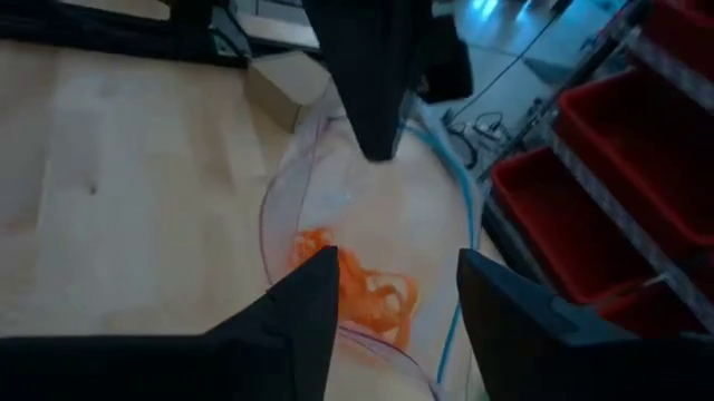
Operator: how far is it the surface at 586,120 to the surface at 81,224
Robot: approx. 51.4 inches
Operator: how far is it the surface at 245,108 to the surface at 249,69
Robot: approx. 2.1 inches
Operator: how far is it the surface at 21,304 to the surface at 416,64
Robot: approx. 13.1 inches
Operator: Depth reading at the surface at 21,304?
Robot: approx. 10.7 inches
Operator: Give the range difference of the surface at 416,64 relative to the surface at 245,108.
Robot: approx. -13.9 inches
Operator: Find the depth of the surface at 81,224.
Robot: approx. 12.8 inches
